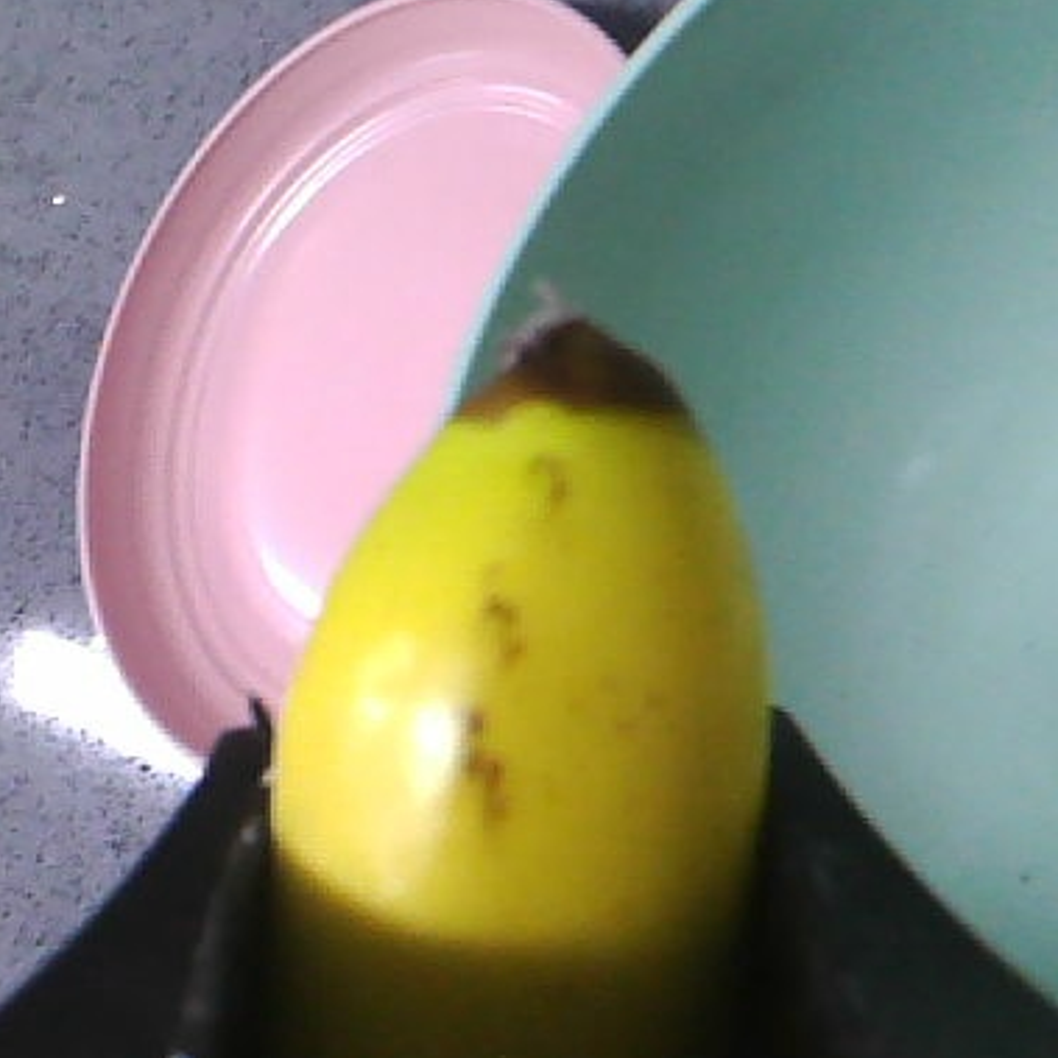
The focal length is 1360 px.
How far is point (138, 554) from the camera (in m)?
0.384
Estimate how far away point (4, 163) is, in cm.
52.3
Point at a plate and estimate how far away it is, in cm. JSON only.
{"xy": [330, 244], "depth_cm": 37.5}
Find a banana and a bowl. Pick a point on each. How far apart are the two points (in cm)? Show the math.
Banana: pixel (523, 769), depth ≈ 7.9 cm
Bowl: pixel (950, 194), depth ≈ 21.6 cm
Gap in the image plane ≈ 9.4 cm
Depth gap = 21.6 - 7.9 = 13.7 cm
Distance = √(gap in the image plane² + depth gap²) = √(9.4² + 13.7²) = 16.6 cm
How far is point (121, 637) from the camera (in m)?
0.368
